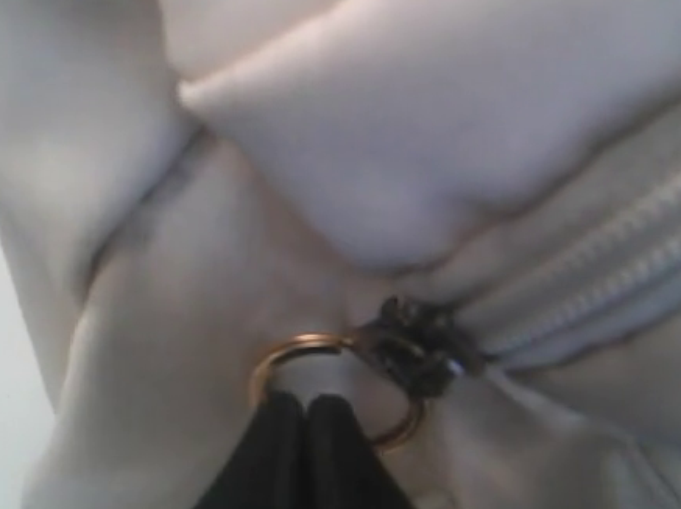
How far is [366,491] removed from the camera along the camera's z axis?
3.47 inches

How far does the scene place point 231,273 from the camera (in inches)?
5.37

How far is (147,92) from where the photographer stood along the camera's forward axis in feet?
0.421

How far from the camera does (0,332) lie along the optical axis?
247 mm

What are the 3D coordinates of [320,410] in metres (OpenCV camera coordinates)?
(-0.003, 0.022, 0.110)

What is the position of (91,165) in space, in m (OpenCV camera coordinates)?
(-0.043, -0.015, 0.132)

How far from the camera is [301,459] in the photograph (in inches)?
3.79

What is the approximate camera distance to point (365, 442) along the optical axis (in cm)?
10.1

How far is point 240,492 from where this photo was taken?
8.6 centimetres

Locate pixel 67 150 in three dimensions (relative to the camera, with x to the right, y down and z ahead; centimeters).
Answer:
(-4.8, -1.8, 13.2)

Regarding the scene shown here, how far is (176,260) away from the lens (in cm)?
13.7

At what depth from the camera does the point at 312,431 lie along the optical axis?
0.336 feet
